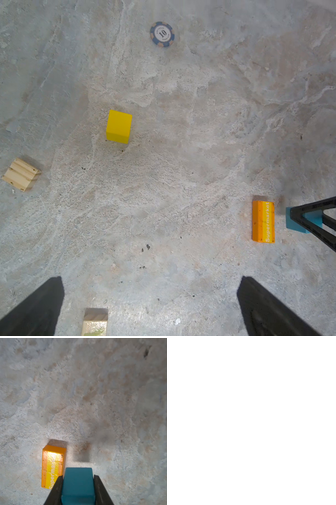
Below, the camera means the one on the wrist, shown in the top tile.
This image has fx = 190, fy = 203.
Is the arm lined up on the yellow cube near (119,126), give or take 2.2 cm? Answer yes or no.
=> no
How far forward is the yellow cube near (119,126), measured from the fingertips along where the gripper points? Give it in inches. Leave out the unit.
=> 7.4
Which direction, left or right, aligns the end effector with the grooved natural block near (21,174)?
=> left
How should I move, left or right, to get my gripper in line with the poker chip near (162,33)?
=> right
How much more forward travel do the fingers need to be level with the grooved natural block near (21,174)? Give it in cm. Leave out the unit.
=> 15.1
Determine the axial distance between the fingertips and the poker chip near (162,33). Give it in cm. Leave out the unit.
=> 31.1
